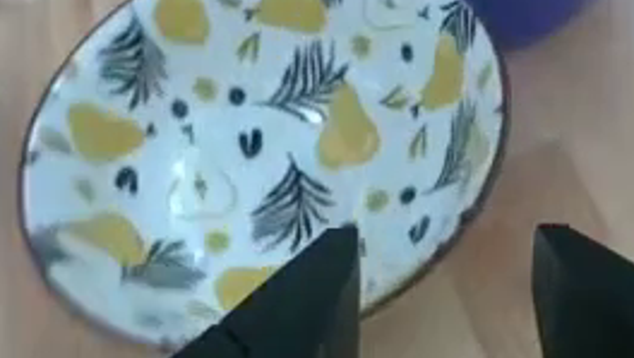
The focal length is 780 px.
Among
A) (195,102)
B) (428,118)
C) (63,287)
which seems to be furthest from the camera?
(195,102)

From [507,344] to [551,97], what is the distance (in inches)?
3.23

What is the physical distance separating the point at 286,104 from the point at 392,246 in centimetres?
6.0

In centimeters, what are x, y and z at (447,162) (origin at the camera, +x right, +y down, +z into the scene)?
(3.6, -0.5, 20.8)

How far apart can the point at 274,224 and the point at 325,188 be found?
0.02 m

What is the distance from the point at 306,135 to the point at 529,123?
0.230 ft

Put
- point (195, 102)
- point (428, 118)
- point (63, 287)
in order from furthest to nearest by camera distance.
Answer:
point (195, 102), point (428, 118), point (63, 287)

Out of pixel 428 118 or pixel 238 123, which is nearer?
pixel 428 118

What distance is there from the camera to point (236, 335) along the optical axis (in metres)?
0.07

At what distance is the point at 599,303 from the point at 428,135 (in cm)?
14.1

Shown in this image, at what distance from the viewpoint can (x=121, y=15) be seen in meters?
0.22

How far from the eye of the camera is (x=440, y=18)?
0.669ft

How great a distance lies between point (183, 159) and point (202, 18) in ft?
0.14

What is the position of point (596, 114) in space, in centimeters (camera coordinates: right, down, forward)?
(8.7, -2.0, 23.5)

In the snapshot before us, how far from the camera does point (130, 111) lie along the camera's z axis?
0.23 metres

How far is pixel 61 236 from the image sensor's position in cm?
19.3

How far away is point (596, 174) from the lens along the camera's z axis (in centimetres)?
22.5

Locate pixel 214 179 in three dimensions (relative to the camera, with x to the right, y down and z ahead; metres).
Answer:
(-0.031, 0.000, 0.242)

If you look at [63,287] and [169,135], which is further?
[169,135]

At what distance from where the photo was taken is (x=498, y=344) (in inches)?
8.17

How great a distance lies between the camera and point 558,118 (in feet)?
0.78

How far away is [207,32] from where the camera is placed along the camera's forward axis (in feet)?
0.77
